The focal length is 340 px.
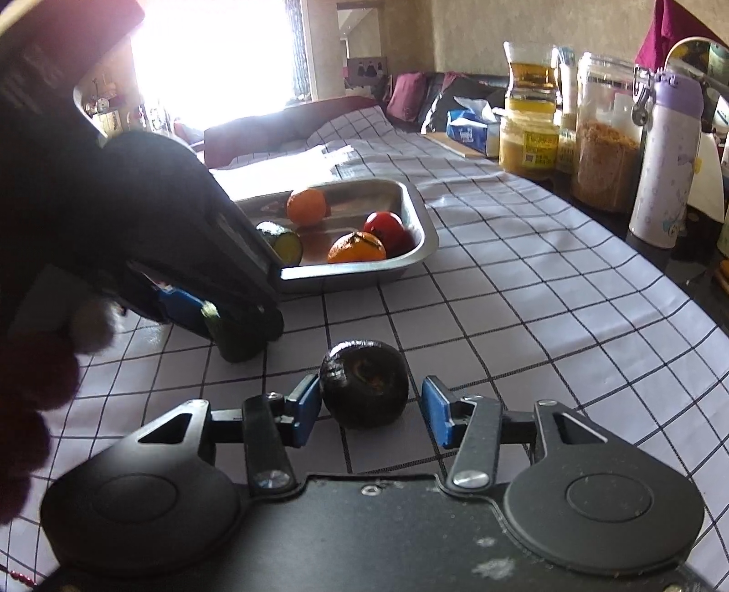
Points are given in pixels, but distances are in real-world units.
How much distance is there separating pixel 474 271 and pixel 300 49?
431.4 centimetres

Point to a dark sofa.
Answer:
[460, 98]

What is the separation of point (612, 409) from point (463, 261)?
0.159m

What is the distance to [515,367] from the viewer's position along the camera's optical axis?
0.175m

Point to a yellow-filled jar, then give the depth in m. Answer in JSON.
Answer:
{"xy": [528, 139], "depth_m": 0.373}

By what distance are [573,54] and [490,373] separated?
1.556 ft

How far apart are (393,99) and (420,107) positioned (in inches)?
19.65

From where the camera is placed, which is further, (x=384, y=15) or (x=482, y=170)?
(x=384, y=15)

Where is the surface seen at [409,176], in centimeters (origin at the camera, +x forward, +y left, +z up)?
(40.5, -4.4, 15.3)

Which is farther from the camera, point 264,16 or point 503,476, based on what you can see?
point 264,16

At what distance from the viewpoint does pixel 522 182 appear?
38.9cm

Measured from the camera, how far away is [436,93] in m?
2.456

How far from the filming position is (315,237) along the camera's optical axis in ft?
1.027

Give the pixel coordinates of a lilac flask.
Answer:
(667, 159)

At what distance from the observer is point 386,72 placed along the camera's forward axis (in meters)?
3.463

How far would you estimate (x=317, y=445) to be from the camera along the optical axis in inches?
5.84

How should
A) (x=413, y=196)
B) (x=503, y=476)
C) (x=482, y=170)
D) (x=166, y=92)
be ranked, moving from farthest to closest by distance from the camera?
(x=166, y=92) → (x=482, y=170) → (x=413, y=196) → (x=503, y=476)

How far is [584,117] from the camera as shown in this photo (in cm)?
29.8

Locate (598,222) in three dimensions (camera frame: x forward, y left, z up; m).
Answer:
(0.304, -0.243, 0.083)

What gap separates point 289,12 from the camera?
9.487 ft
